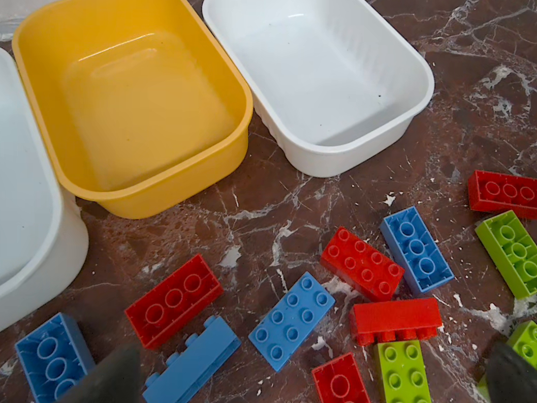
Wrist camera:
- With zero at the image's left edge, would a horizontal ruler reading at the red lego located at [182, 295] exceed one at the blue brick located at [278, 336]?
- no
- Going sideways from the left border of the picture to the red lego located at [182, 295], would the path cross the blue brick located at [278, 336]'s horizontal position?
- no
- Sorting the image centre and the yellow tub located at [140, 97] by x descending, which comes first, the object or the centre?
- the centre
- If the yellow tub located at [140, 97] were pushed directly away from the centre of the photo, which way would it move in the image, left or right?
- left
